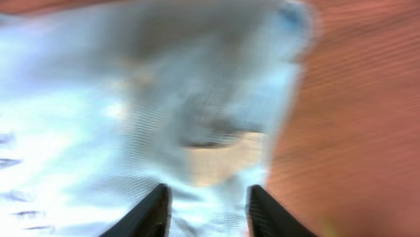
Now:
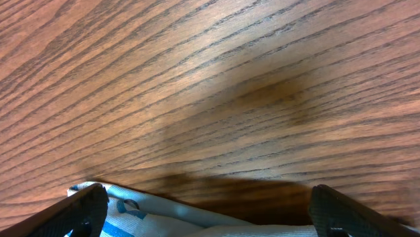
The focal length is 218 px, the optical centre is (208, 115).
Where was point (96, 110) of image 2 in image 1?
out of view
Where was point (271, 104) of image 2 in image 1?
out of view
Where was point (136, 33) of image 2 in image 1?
out of view
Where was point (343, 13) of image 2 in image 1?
out of view
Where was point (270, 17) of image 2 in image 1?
out of view
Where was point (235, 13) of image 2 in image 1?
out of view
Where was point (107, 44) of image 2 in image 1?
out of view
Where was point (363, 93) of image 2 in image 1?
out of view
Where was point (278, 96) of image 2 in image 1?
out of view
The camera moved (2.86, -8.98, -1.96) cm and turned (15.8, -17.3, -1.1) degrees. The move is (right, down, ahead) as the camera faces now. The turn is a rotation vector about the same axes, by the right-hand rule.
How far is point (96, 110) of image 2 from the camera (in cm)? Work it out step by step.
Same point in image 1: out of view, so can't triangulate
Estimated depth: about 15.3 cm
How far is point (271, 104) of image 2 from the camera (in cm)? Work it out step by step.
Same point in image 1: out of view, so can't triangulate
Estimated depth: about 13.0 cm
